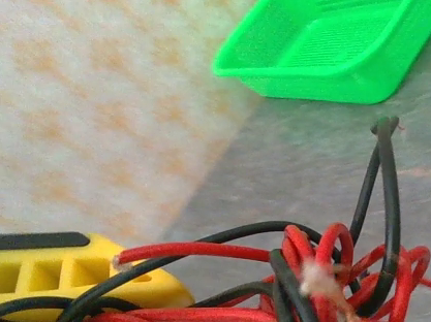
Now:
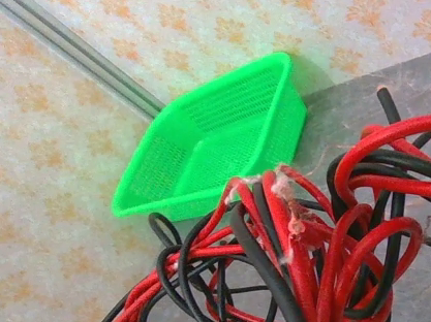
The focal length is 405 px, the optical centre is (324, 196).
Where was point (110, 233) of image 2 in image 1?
[204, 91]
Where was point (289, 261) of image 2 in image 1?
moved
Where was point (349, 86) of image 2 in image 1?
out of view
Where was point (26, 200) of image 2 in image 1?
[136, 33]
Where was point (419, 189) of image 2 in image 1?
moved
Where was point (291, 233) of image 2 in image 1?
moved
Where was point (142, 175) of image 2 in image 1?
[248, 40]
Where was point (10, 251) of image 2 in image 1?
[114, 79]
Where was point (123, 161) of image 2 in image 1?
[233, 20]
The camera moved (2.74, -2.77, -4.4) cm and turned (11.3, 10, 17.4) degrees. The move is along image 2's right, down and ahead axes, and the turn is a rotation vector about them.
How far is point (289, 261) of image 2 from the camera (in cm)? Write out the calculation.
Match in image 1: it moved, so can't triangulate
Depth by eye ≈ 8.3 cm
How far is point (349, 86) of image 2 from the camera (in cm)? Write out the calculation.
Match in image 1: out of view, so can't triangulate
Depth by eye ≈ 64.9 cm
